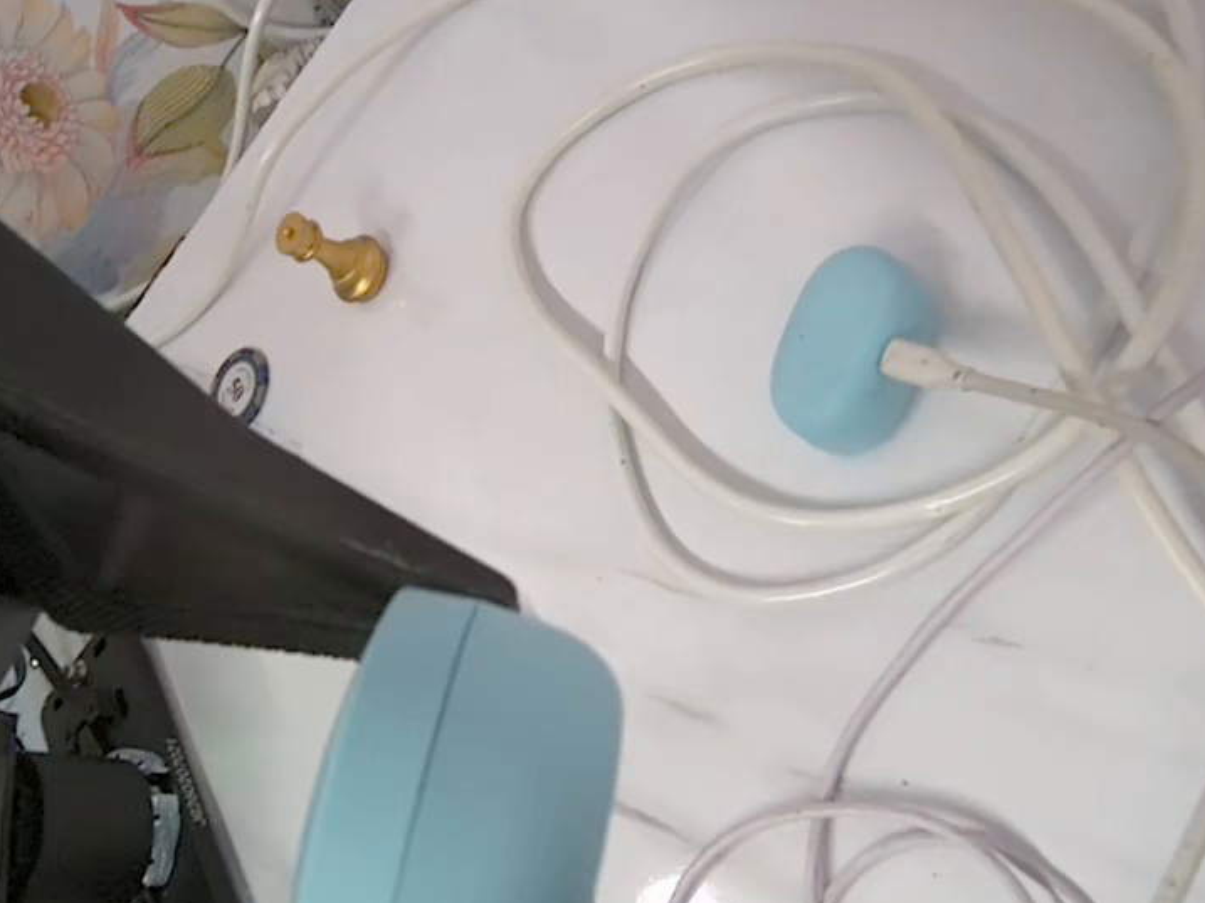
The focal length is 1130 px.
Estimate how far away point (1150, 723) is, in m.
0.289
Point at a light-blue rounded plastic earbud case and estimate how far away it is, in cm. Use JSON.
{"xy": [466, 792], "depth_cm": 9.2}
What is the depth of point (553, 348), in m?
0.434
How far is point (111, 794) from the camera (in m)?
0.464
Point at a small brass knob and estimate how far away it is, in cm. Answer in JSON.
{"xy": [353, 259], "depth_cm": 49.6}
